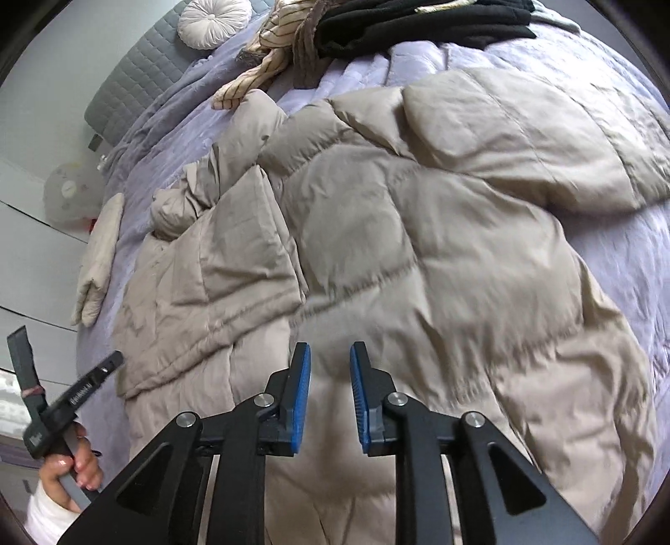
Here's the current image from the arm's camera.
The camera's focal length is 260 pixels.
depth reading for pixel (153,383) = 25.7 cm
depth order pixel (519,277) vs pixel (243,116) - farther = Pixel (243,116)
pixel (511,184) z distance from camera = 12.8 cm
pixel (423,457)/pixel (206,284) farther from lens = Pixel (206,284)
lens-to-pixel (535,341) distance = 9.5 cm
